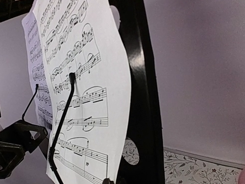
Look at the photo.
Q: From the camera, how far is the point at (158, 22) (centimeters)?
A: 62.7 cm
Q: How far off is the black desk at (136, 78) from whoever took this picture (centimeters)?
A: 9.1 cm
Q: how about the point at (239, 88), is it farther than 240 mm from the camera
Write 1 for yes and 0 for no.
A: 1
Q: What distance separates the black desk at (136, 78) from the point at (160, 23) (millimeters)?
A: 604 mm
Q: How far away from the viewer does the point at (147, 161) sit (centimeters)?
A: 9.0 cm
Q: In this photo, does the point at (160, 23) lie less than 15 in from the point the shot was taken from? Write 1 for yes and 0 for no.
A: 0
